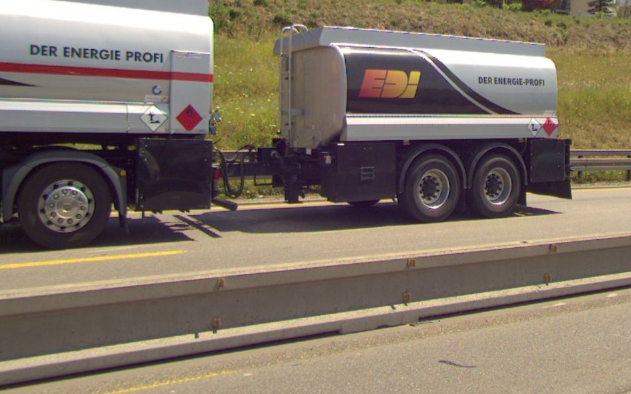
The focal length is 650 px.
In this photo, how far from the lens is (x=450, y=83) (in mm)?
10167

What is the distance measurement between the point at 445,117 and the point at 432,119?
221mm

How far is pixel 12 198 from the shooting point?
788 cm

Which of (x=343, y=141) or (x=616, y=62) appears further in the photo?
(x=616, y=62)

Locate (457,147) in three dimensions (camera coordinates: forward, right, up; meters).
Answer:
(10.72, 2.37, 0.79)

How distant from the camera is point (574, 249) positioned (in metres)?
5.96

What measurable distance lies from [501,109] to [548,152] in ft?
4.85

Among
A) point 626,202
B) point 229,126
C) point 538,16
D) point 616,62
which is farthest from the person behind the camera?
point 538,16

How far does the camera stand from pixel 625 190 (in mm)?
14334

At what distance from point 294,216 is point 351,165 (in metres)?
1.20

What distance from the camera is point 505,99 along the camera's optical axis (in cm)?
1059

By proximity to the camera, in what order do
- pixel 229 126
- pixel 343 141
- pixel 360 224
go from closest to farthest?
pixel 229 126
pixel 360 224
pixel 343 141

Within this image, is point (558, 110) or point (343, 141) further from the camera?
point (558, 110)

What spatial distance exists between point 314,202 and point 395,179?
2466mm

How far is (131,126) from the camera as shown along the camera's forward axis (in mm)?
8181

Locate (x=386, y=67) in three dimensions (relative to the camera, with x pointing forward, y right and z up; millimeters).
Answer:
(9685, 1072, 1867)

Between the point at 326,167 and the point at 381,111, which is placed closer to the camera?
the point at 381,111

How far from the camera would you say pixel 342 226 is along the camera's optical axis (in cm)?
914

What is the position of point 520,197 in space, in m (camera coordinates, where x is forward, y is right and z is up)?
(10.99, 3.51, -0.03)

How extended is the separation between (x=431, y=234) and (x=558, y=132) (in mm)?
4079

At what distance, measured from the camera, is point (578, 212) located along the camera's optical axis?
10760 mm

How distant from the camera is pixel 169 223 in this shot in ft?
30.1

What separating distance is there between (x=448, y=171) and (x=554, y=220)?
1811 mm
